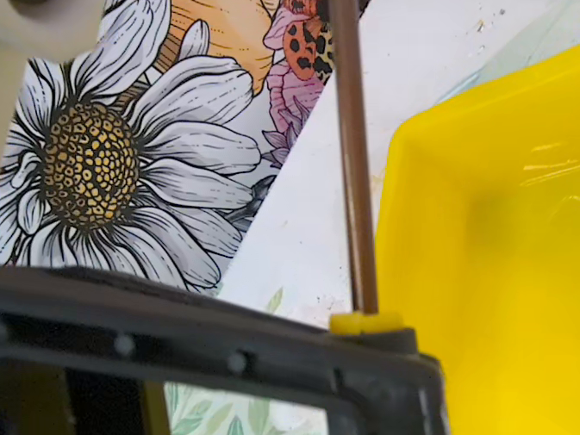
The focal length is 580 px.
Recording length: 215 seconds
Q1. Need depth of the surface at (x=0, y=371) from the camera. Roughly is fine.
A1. around 0.09 meters

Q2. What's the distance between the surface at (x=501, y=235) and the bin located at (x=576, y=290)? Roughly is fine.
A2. around 0.07 meters

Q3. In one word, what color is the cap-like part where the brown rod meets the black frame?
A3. Yellow

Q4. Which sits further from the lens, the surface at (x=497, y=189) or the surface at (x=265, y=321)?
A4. the surface at (x=497, y=189)

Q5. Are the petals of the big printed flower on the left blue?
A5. No, they are white.

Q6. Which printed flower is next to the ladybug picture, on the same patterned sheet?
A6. A white daisy-like flower

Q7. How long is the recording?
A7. The recording is 215 seconds long.

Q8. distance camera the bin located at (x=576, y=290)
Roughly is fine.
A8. around 0.28 meters

